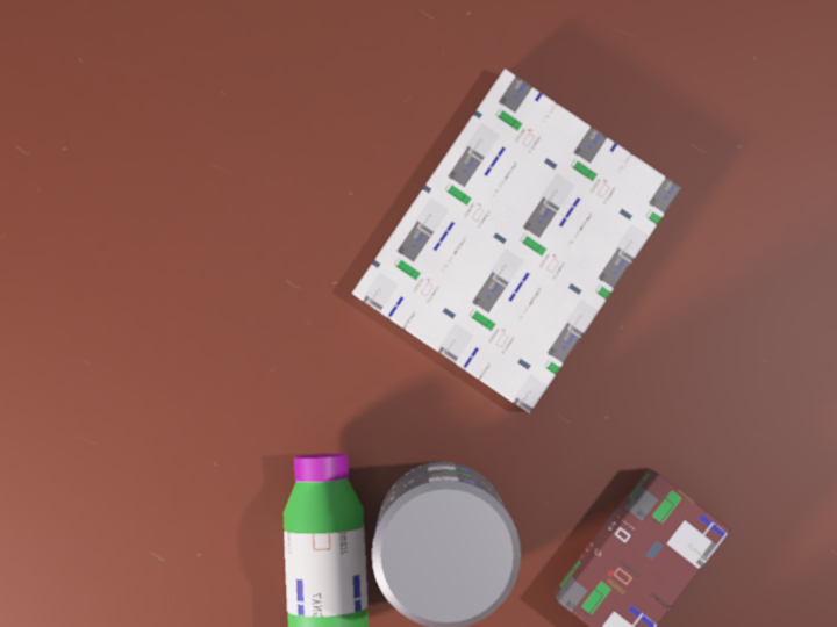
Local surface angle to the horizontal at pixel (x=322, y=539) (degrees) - 1 deg
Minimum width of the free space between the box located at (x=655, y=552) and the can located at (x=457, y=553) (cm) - 3.7 cm
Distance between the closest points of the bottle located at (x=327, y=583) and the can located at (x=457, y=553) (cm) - 0.7 cm
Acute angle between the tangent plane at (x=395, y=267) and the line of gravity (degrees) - 90 deg
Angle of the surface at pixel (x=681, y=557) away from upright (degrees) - 90 deg
